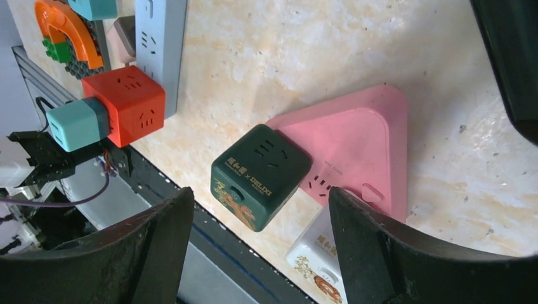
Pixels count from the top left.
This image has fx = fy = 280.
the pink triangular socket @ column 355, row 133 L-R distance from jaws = right 2in
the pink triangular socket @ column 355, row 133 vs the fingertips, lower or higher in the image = higher
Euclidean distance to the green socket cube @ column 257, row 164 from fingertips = 2in
